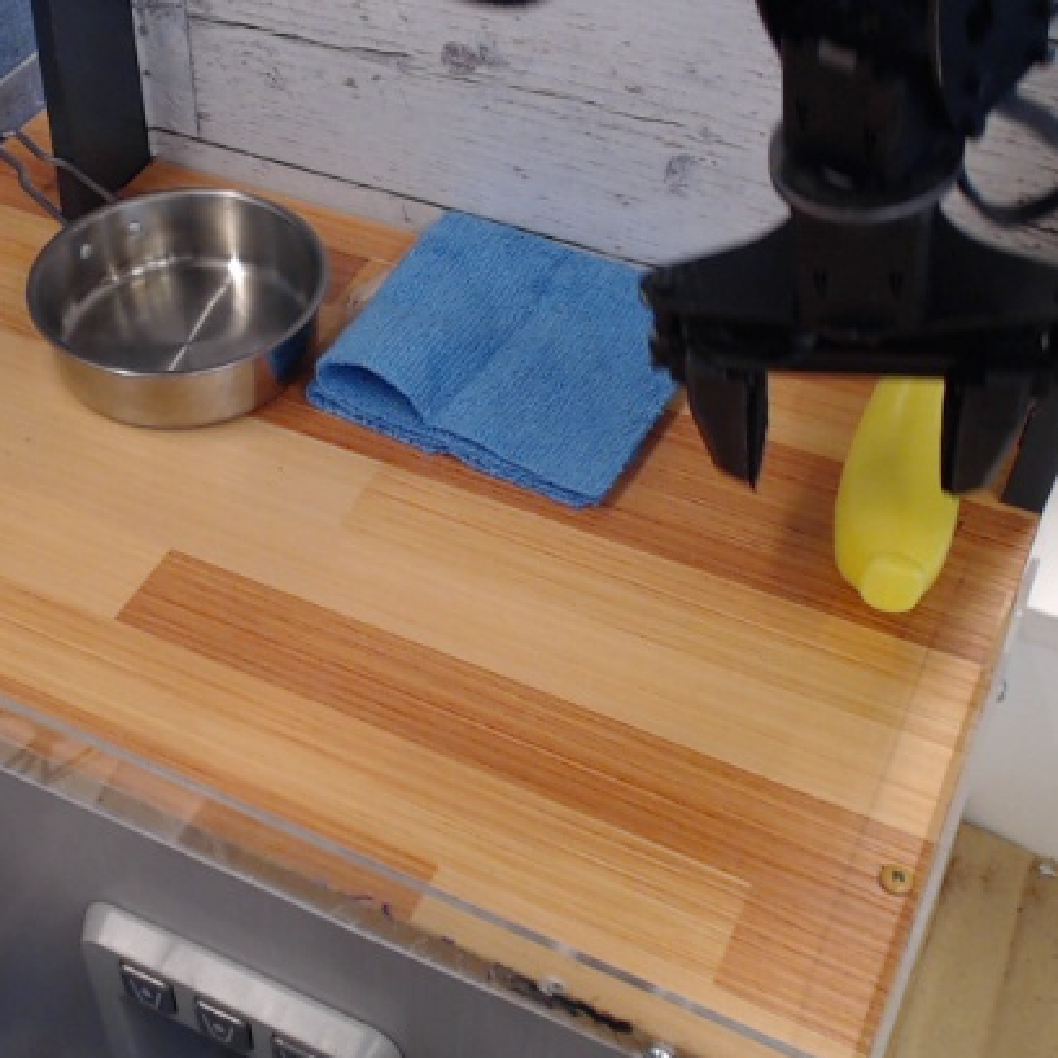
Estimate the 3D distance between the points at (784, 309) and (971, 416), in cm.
5.3
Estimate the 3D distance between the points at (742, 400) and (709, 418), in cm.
1.2
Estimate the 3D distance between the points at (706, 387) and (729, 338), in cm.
1.3
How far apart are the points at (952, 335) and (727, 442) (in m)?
0.062
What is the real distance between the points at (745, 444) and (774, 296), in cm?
4.8
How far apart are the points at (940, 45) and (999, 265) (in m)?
0.093
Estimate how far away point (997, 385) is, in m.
0.368
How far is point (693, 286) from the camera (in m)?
0.385
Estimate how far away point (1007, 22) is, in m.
0.305
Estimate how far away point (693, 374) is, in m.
0.391
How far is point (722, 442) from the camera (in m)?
0.411
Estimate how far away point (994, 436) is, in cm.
38.4
